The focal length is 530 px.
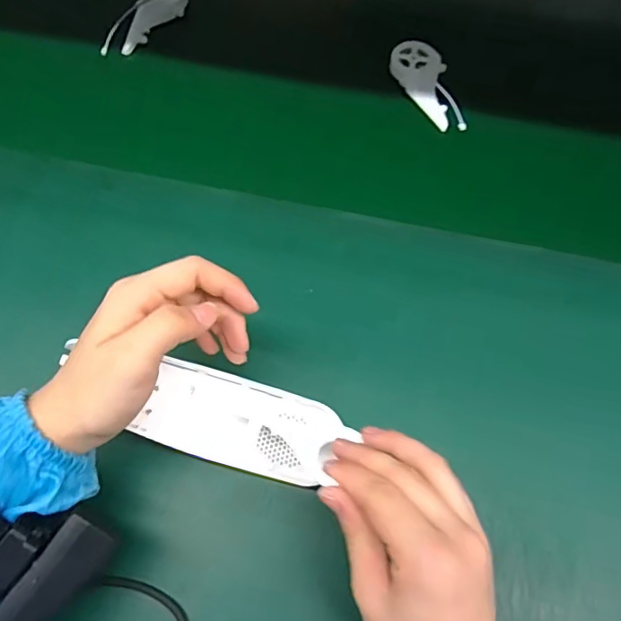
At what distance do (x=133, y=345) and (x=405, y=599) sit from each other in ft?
0.553

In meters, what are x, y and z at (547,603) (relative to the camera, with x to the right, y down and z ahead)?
(0.143, 0.177, 0.319)

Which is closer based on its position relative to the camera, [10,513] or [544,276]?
[10,513]

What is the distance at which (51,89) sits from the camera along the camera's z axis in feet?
1.623

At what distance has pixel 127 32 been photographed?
1.645ft

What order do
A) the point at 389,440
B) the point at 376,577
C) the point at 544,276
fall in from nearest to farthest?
the point at 376,577 < the point at 389,440 < the point at 544,276

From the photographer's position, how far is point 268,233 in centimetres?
45.6

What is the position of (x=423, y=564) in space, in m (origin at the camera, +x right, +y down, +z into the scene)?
(0.049, 0.110, 0.230)

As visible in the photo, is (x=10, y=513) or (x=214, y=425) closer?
(x=10, y=513)

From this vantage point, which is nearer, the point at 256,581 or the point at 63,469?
the point at 63,469

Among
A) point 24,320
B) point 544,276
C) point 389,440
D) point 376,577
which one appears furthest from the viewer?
point 544,276

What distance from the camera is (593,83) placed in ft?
4.381

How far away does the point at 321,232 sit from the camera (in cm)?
46.7

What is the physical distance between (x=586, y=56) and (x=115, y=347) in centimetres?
146.6

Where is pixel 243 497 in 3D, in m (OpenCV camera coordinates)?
(-0.043, 0.121, 0.341)

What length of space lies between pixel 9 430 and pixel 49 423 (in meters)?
0.017

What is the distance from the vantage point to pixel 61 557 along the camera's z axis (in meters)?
0.254

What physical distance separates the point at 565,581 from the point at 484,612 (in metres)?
0.117

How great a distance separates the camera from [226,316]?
11.80 inches

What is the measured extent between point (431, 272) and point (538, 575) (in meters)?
0.249

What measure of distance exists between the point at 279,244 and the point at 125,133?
0.733 ft

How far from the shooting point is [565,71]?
1.356m

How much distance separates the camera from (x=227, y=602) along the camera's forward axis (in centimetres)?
31.9
